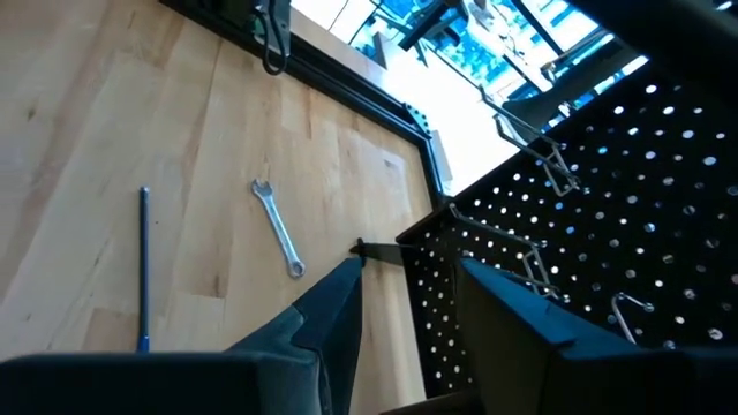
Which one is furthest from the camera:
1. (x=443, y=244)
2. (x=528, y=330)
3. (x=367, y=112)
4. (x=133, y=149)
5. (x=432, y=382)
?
(x=367, y=112)

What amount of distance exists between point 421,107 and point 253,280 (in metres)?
0.528

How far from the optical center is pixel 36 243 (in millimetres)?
240

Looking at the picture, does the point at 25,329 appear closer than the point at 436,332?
Yes

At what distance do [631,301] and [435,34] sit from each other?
9.769 ft

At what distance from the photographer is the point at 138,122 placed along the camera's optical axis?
332 mm

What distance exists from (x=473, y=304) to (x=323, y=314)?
3.8 centimetres

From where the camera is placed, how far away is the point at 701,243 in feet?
0.785

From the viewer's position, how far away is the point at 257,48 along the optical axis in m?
0.486

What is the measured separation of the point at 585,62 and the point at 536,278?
1.711 metres

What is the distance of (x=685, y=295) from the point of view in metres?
0.238

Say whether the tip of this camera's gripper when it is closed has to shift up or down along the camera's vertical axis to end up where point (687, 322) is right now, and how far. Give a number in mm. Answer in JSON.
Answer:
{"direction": "down", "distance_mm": 53}

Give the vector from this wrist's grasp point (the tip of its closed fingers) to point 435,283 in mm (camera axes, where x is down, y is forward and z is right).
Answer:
(64, 303, 55)

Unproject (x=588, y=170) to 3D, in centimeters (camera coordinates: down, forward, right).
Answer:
(-3.2, 30.8, 17.6)

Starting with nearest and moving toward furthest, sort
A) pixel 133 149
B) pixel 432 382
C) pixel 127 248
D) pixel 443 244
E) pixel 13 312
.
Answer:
pixel 13 312, pixel 127 248, pixel 133 149, pixel 432 382, pixel 443 244

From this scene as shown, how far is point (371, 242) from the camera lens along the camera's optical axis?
0.465 m

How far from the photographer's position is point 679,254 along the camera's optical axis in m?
0.247

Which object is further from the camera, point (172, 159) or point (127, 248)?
point (172, 159)

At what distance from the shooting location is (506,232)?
356mm

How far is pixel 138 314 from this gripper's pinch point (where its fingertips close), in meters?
0.238

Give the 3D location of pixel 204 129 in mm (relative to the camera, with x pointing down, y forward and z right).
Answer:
(-80, 377, -174)

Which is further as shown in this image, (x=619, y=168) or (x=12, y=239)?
(x=619, y=168)

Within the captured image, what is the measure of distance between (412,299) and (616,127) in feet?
0.861

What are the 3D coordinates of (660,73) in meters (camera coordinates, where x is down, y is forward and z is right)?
(-0.103, 0.282, 0.216)

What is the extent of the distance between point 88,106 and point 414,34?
7.565ft

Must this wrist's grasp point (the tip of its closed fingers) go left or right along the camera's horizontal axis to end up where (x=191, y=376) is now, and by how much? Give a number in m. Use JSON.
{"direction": "left", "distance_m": 0.028}

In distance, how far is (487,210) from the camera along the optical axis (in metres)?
0.382
